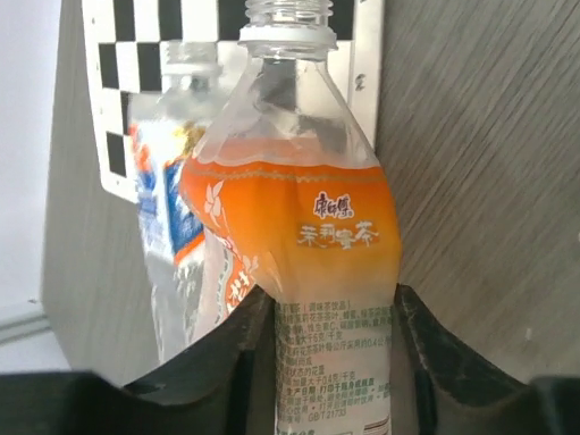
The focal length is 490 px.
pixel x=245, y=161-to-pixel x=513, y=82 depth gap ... 3 cm
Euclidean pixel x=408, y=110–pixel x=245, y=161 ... 10 cm
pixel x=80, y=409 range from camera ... 4 cm
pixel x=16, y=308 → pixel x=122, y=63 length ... 57 cm
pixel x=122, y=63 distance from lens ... 41 cm
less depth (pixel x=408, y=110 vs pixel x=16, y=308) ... pixel x=408, y=110
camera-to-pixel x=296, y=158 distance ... 14 cm
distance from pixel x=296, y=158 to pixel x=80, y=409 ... 10 cm
